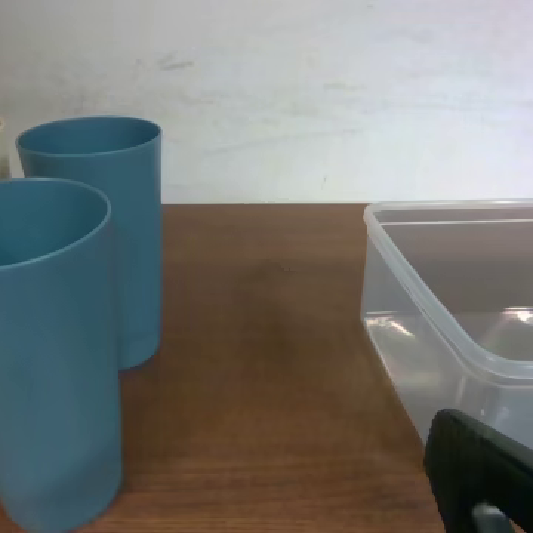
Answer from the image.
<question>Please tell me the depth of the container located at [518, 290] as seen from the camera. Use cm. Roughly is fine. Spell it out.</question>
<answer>Forty-one centimetres.</answer>
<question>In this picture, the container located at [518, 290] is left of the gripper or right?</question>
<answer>Right.</answer>
